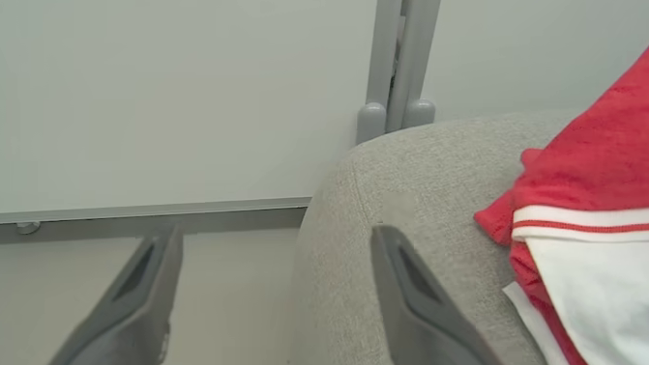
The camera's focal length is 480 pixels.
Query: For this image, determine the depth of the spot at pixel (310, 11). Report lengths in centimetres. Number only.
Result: 58.5
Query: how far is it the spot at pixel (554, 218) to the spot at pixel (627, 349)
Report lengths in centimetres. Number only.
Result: 6.0
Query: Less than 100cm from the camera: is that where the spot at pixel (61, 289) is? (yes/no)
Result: Yes
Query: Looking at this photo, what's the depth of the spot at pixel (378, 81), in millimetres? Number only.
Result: 657
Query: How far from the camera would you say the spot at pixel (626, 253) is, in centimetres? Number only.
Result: 20.5
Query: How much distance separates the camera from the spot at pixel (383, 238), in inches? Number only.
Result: 4.1
